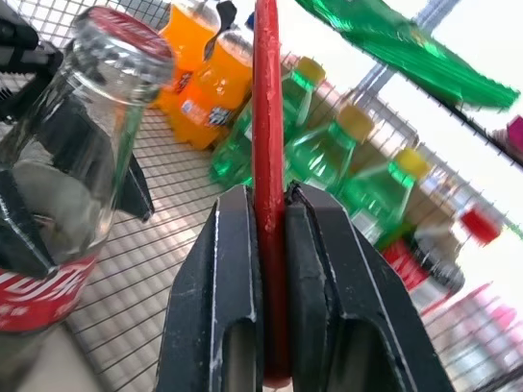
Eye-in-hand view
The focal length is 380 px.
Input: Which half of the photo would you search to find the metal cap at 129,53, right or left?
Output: left
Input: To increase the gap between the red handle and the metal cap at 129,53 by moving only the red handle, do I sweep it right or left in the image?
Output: right
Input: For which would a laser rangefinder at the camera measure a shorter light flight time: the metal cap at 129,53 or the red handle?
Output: the red handle
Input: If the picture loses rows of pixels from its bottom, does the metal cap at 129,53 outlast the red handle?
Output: yes
